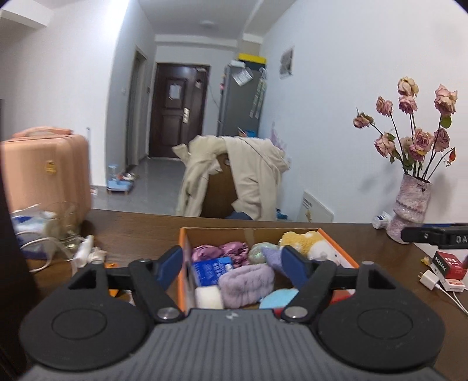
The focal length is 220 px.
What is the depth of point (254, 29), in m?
2.662
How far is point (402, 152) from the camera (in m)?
0.578
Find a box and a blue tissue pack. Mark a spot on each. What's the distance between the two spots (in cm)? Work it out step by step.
Box: pixel (190, 237), depth ~ 44.6 cm
Blue tissue pack: pixel (207, 271), depth ~ 36.0 cm
Offset in the image plane ~ 6.2 cm
Depth offset = 44.6 - 36.0 = 8.6 cm
Distance = sqrt(offset in the image plane**2 + depth offset**2) = sqrt(6.2**2 + 8.6**2) = 10.6 cm
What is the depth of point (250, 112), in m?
2.871
